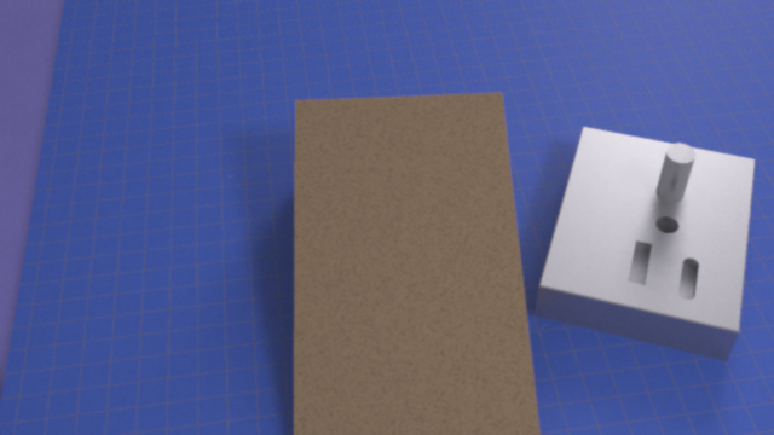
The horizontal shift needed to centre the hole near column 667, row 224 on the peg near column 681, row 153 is 0.019m.
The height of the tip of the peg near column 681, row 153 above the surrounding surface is 0.024m.
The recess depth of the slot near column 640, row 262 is 0.005m.
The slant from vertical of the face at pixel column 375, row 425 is 74°.
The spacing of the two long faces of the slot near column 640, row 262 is 0.007m.
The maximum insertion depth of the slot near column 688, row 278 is 0.006m.
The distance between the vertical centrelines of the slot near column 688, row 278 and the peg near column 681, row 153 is 0.048m.
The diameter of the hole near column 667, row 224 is 0.010m.
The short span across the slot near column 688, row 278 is 0.006m.
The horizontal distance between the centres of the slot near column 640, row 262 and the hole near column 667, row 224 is 0.026m.
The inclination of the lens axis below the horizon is 47°.
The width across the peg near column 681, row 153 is 0.012m.
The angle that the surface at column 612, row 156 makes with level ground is 0°.
